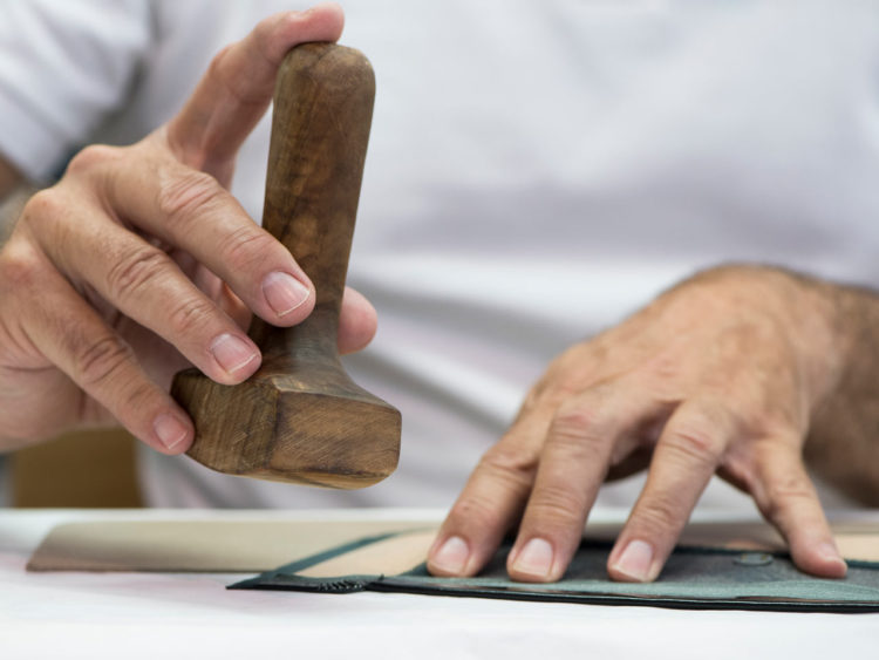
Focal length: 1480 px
Compute the depth of the wooden handle at column 315, row 184 in camera coordinates.

477 millimeters

The worn wooden tool at column 306, row 353 is how far from the camera?

481 millimeters

Estimate the distance between the camera and the surface at column 101, row 351.

533 millimeters

Which is at less depth: the surface at column 129, row 280 or the surface at column 32, row 390?

The surface at column 129, row 280

camera to the surface at column 513, row 485 distance pls

557 millimeters

